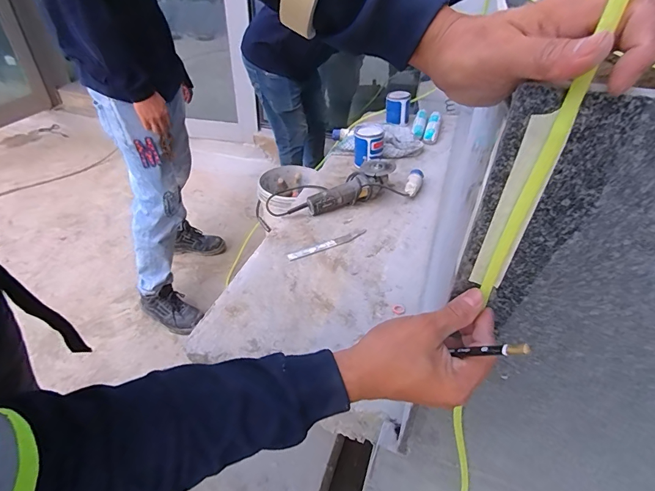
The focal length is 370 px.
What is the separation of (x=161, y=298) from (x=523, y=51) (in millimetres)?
1443

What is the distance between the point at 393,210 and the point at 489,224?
0.817 meters

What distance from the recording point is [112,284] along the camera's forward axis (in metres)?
1.632

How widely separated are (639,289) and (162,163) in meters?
1.212

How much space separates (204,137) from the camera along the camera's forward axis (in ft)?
8.349

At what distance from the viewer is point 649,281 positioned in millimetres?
268

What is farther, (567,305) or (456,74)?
(567,305)

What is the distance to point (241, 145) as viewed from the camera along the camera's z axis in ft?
8.295

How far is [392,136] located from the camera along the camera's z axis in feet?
4.616

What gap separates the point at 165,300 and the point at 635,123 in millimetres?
1461

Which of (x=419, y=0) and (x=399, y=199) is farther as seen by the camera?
(x=399, y=199)

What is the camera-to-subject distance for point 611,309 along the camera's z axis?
29.2cm

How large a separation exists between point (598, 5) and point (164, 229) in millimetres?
1248

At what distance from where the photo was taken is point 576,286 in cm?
28.9

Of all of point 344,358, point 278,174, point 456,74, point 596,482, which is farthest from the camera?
point 278,174

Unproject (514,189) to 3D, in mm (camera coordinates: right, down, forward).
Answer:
(130, -39, 257)

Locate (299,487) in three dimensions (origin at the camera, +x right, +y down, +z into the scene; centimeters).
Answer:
(-8.0, 68.2, 104.6)

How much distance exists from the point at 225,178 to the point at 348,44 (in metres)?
2.148

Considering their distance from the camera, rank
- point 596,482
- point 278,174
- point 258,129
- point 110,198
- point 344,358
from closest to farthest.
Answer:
1. point 344,358
2. point 596,482
3. point 278,174
4. point 110,198
5. point 258,129

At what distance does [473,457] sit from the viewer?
1.590ft

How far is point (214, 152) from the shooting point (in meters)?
2.585

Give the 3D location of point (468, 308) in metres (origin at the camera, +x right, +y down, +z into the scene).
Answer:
(0.118, 0.052, 0.308)
